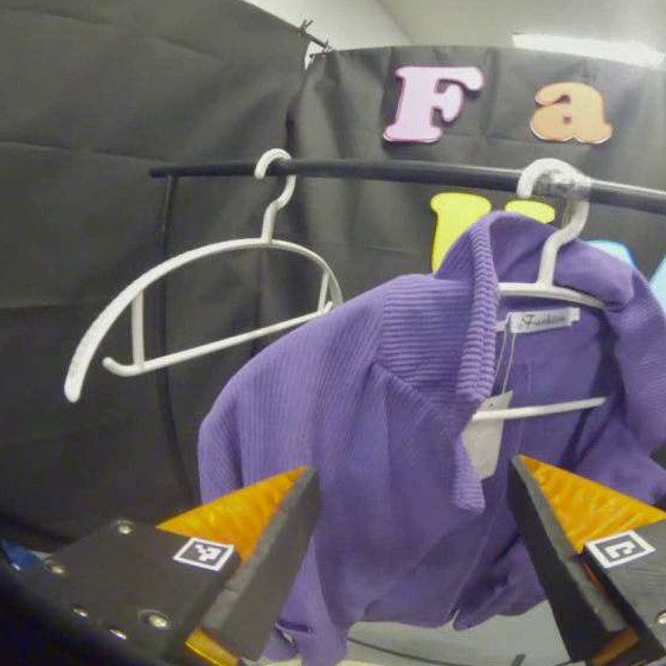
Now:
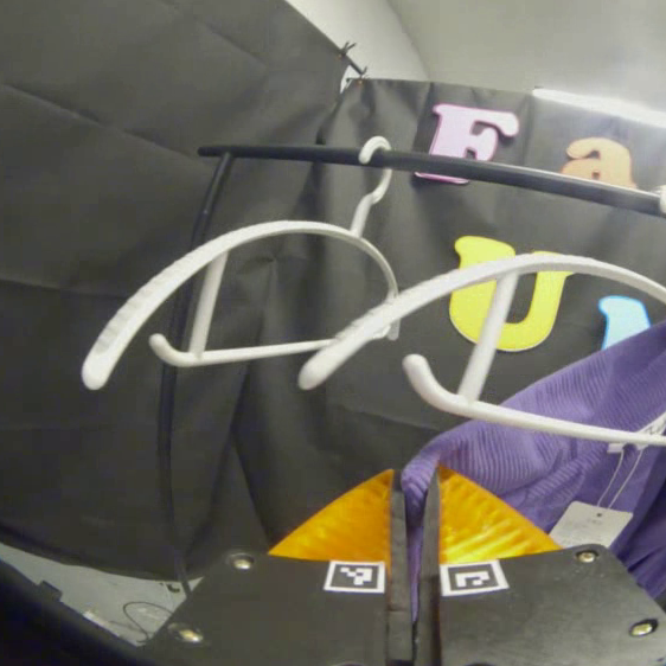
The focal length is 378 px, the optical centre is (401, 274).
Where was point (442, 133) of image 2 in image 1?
[407, 95]
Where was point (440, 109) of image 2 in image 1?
[403, 72]
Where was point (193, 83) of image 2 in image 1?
[153, 92]
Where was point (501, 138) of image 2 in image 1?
[466, 92]
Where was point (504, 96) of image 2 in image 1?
[466, 51]
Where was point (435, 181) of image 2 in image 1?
[407, 143]
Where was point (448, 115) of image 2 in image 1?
[411, 77]
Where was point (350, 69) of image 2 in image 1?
[312, 45]
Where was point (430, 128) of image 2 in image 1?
[395, 92]
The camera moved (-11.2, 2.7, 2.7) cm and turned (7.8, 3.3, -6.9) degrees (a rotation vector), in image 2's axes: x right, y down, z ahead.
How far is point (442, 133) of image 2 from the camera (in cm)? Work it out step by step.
In image 1: (407, 95)
Lens distortion: too large to triangulate
Depth by eye ≈ 113.2 cm
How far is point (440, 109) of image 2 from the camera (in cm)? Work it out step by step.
In image 1: (403, 72)
Lens distortion: too large to triangulate
Depth by eye ≈ 116.0 cm
